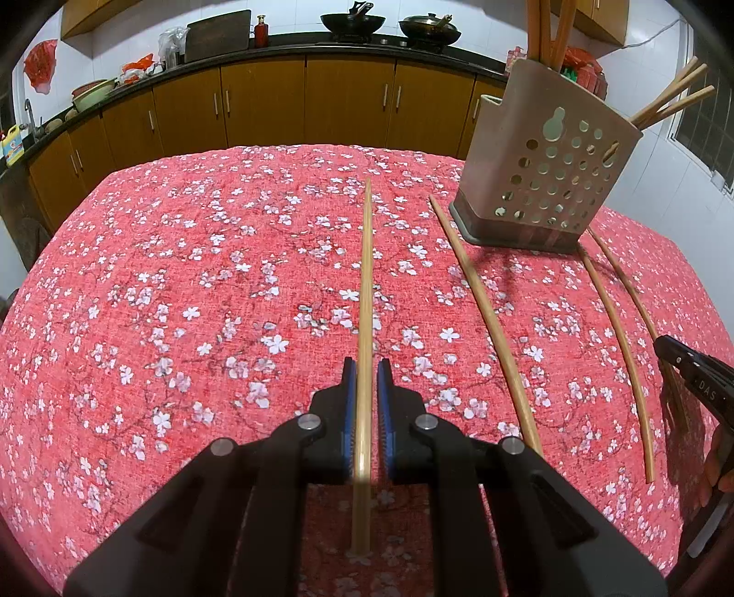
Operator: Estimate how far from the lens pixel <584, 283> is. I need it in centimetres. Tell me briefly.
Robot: Its depth is about 19.3 cm.
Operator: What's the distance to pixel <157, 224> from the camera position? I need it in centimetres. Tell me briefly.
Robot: 18.5 cm.
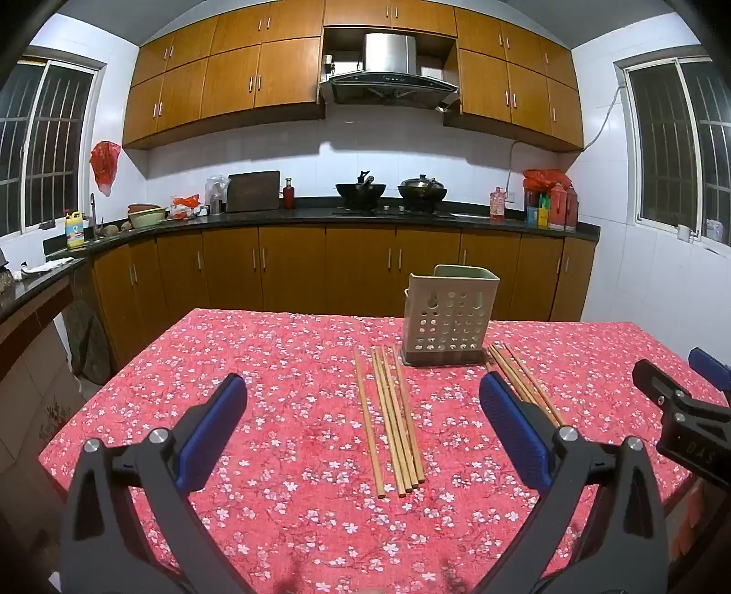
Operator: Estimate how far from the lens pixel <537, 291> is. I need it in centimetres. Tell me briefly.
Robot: Its depth is about 162.6 cm.
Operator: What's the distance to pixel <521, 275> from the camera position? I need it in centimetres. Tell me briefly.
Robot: 158.5 cm.
